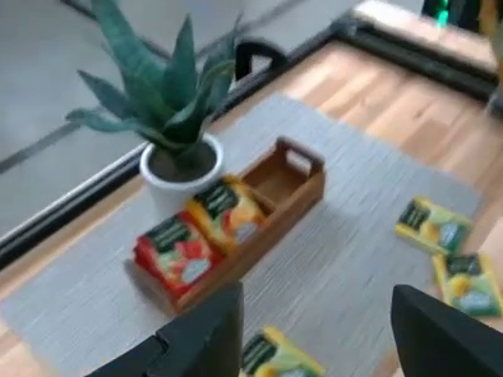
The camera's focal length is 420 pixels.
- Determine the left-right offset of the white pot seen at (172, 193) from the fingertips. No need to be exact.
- Left by 14 centimetres
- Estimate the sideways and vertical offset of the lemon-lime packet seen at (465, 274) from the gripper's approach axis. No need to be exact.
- Right by 19 centimetres, down by 15 centimetres
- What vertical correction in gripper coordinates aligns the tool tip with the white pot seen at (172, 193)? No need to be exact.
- Down by 6 centimetres
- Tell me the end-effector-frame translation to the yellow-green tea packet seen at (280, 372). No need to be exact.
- Left by 2 centimetres, down by 21 centimetres, forward by 23 centimetres
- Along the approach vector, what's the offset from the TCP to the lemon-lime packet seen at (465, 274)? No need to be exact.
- 33 centimetres
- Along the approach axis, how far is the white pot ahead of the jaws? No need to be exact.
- 34 centimetres
